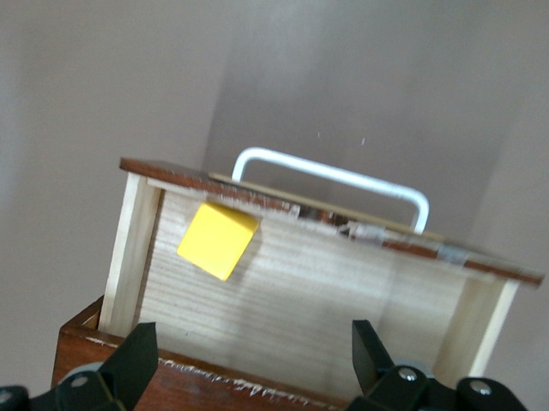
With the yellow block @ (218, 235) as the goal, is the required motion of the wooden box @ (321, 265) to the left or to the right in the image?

left

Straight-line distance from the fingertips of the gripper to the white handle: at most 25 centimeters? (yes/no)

yes

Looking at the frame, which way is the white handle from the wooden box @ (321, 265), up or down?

up

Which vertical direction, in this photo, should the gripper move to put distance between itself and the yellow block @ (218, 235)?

down

